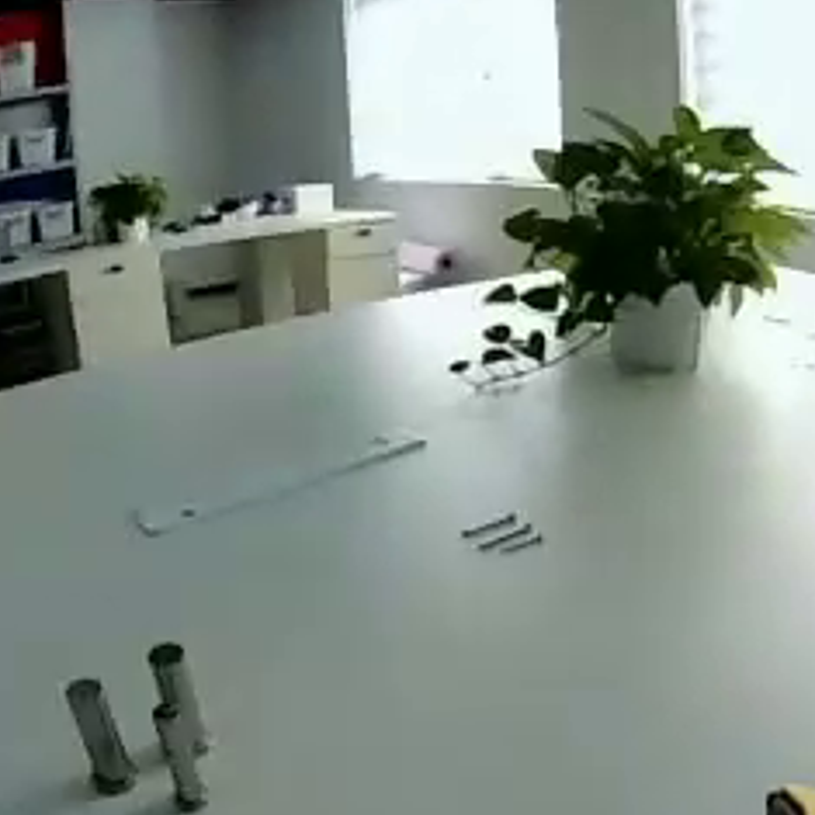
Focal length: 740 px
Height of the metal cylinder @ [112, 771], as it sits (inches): 2.5
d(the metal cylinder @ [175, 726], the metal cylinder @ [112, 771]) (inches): 2.5
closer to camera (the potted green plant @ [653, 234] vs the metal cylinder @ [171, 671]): metal cylinder
